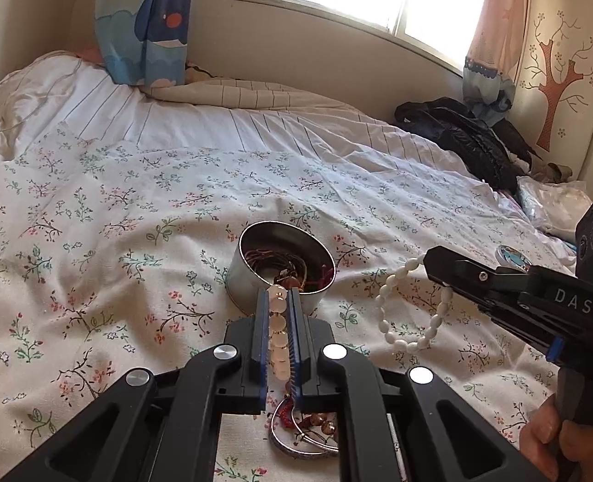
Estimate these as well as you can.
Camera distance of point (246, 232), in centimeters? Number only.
27.6

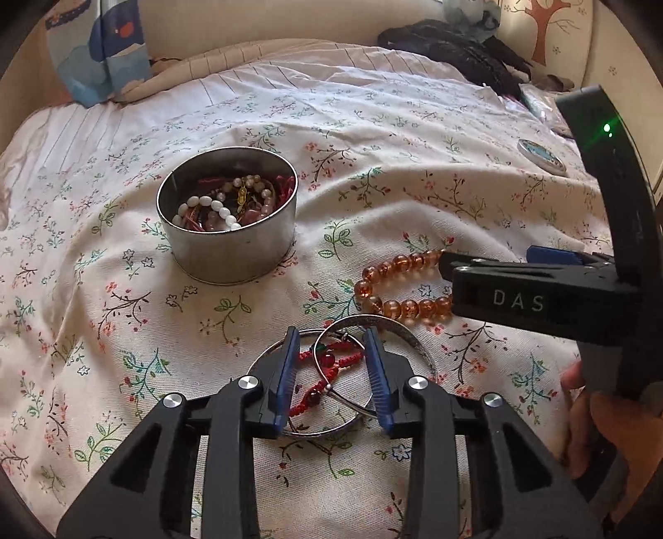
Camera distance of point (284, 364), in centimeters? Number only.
9.3

